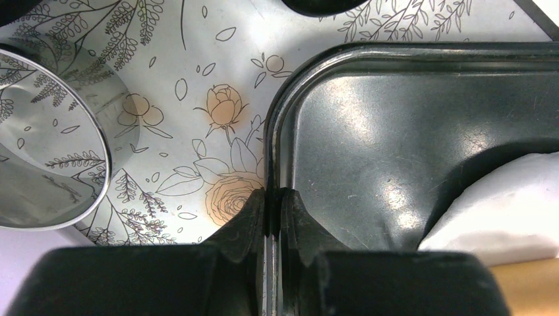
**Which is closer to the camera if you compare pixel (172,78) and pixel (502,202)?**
Pixel (172,78)

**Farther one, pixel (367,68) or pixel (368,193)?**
Pixel (368,193)

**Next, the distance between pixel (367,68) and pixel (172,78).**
~85 millimetres

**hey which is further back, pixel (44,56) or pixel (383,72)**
Pixel (383,72)

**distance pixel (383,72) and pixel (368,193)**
~67 millimetres

